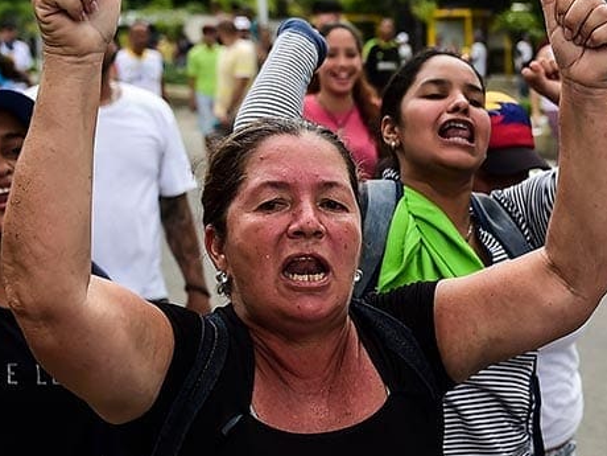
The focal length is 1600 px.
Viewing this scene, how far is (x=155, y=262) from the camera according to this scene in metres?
5.29

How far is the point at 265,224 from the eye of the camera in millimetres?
2217

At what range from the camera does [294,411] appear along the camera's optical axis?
2.18m

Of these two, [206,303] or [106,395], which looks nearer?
[106,395]

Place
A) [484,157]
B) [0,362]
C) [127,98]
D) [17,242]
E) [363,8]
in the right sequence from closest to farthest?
[17,242]
[0,362]
[484,157]
[127,98]
[363,8]

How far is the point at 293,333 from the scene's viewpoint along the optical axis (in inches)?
87.5

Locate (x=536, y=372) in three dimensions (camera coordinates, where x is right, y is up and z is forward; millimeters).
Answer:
(461, -287, 3157)

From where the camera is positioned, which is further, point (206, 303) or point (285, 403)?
point (206, 303)

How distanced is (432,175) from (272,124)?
100 centimetres

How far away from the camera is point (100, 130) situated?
5202 millimetres

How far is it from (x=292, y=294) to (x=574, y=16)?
0.54 m

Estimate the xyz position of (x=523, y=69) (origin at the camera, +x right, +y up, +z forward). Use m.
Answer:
(0.52, 0.38, 3.78)

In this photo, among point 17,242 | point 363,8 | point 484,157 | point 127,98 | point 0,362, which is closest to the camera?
point 17,242

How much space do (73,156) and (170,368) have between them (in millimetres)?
316

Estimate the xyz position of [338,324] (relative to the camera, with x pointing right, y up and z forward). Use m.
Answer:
(0.05, -0.13, 2.26)

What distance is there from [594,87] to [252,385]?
0.63 m

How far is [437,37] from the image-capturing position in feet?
130

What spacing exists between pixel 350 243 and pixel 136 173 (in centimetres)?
307

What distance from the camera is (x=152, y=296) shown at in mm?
5210

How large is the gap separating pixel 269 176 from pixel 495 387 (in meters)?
0.86

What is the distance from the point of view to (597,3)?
2193 millimetres

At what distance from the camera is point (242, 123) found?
2.60m

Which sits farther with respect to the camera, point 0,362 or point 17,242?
point 0,362
